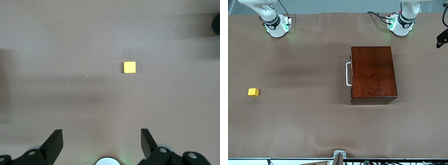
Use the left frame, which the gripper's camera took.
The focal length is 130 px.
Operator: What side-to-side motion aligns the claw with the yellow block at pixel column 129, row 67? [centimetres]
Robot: right: 9.6 cm
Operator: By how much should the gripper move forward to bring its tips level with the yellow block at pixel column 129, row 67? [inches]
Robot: 16.9 in
